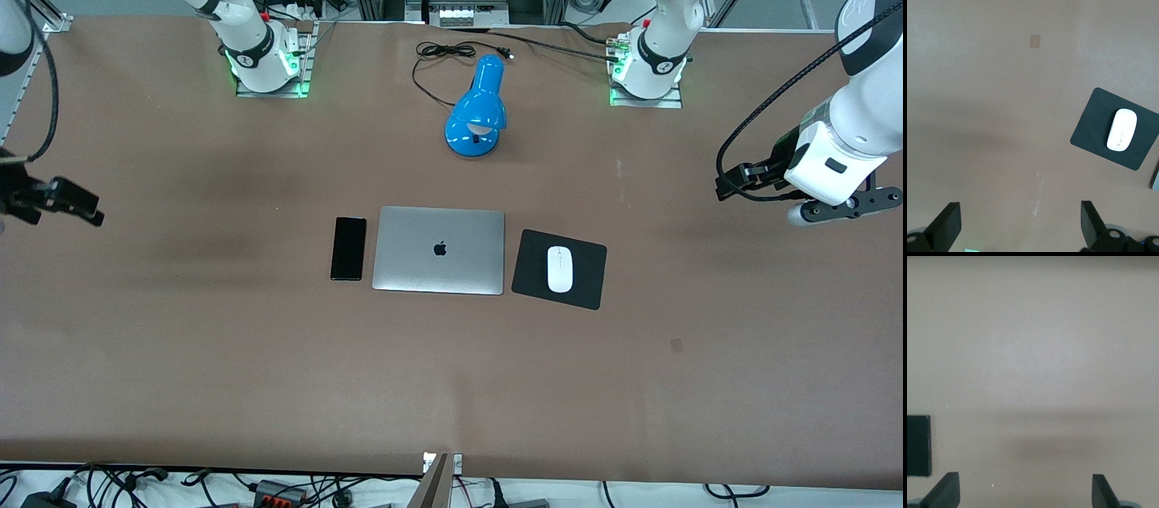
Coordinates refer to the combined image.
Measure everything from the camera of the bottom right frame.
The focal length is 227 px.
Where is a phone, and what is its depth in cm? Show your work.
Pixel: (916, 445)
Opposite edges: (915, 415), (916, 475)
Apparent size = sqrt((916 - 915)^2 + (475 - 415)^2) = 60 px
Real size ≈ 15.4 cm
Distance = focal length * real size / apparent size = 227 * 15.4 / 60 = 58.3 cm
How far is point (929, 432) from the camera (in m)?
0.56
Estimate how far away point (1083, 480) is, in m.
0.57
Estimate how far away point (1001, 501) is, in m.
0.58
